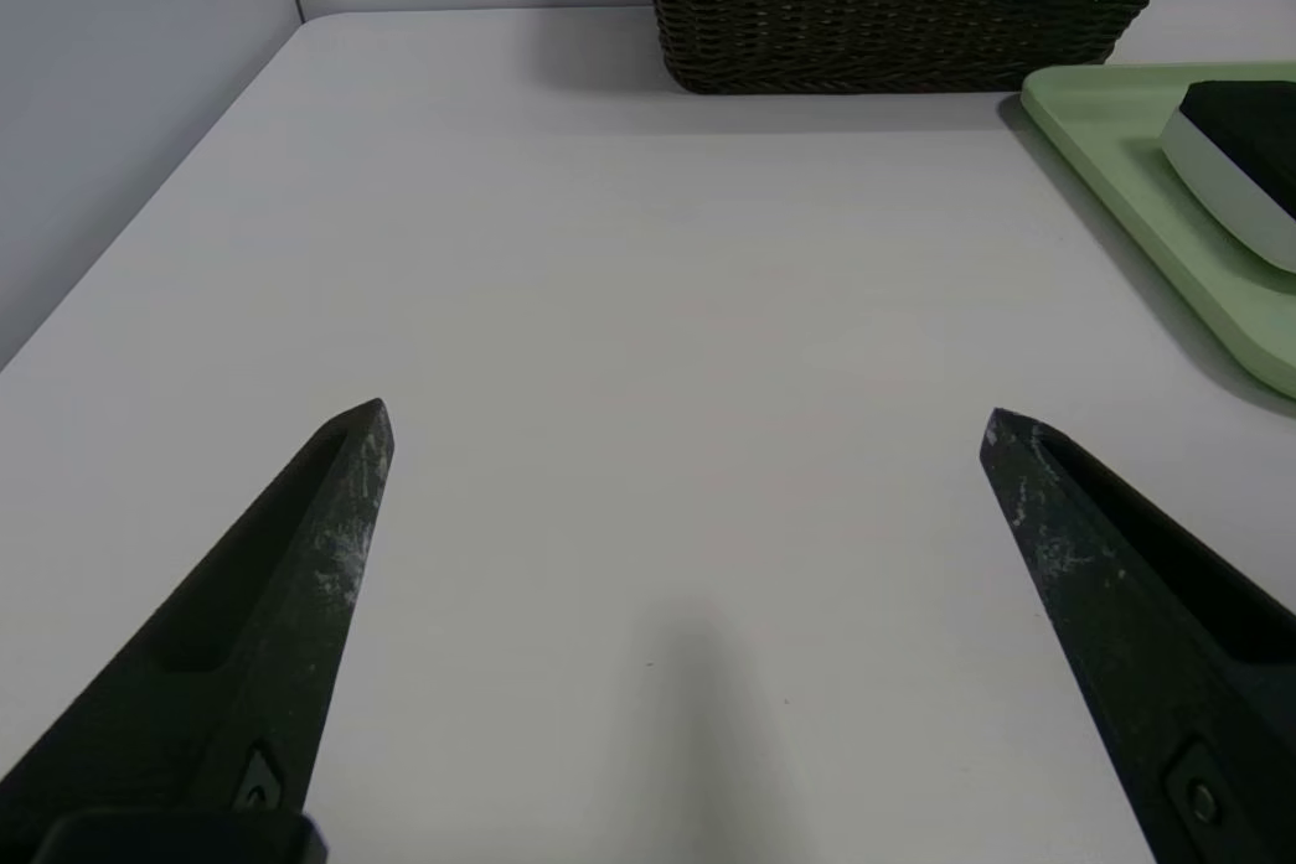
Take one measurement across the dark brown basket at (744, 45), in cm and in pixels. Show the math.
True size ≈ 23.2 cm
Opposite edges: (662, 46), (1113, 46)
Apparent size = 1113 − 662 = 451 px
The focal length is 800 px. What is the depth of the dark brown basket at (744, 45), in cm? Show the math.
Depth = focal length × true size ÷ apparent size = 800 × 23.2 ÷ 451 = 41.2 cm
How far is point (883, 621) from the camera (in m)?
0.198
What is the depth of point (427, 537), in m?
0.221
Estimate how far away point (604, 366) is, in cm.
27.1
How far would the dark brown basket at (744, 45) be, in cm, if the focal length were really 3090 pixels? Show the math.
Depth = focal length × true size ÷ apparent size = 3090 × 23.2 ÷ 451 = 159.0 cm
